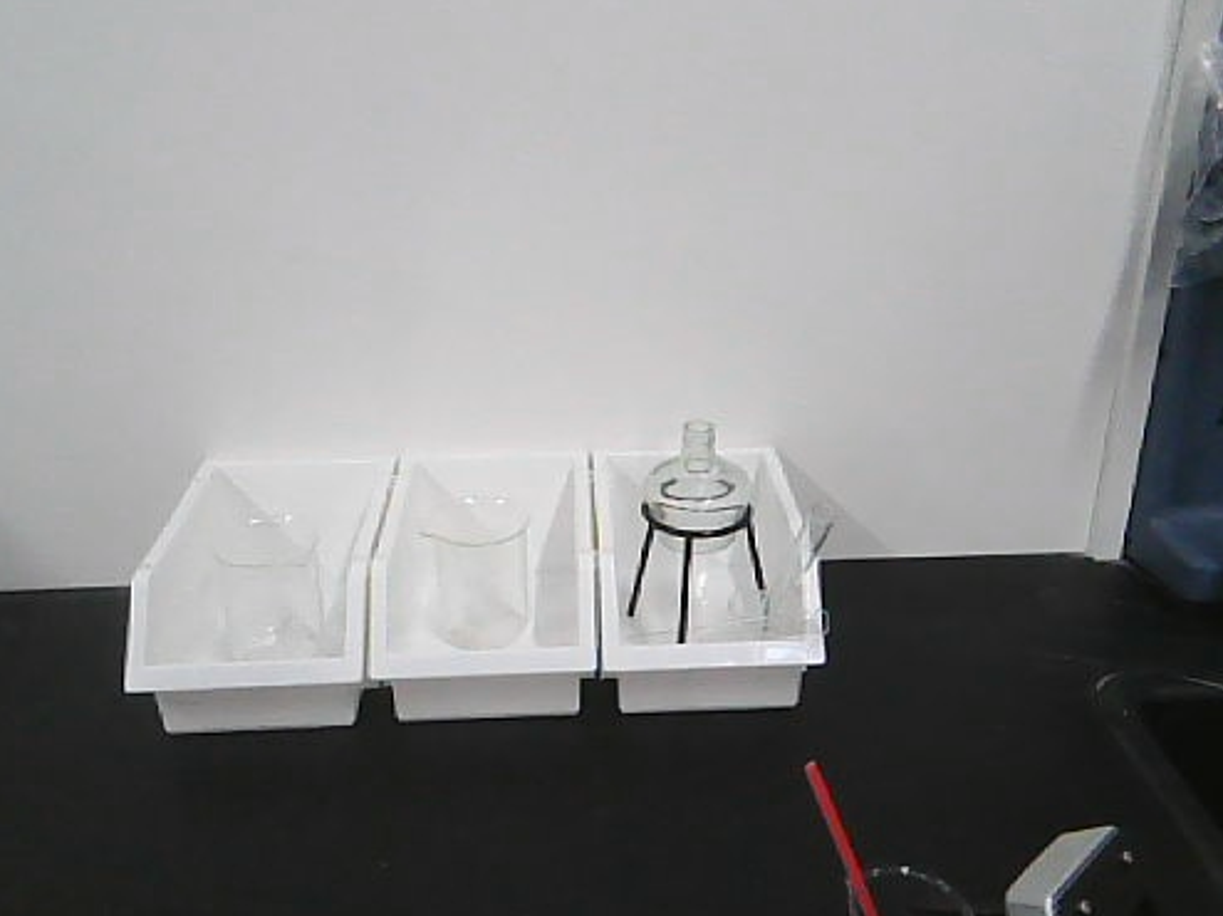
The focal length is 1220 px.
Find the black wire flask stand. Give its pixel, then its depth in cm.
(684, 568), 103.7 cm
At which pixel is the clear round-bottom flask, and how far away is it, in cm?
(699, 503), 89.5 cm
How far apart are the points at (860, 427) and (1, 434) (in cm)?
69.9
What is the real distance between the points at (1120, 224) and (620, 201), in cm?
40.3
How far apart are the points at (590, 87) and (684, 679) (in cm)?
43.7
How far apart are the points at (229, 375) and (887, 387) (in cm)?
53.4
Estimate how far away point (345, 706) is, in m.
0.85
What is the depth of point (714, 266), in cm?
96.1
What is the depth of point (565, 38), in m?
0.89
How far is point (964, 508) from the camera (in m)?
1.06
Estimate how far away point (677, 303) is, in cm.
97.2
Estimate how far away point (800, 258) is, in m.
0.96
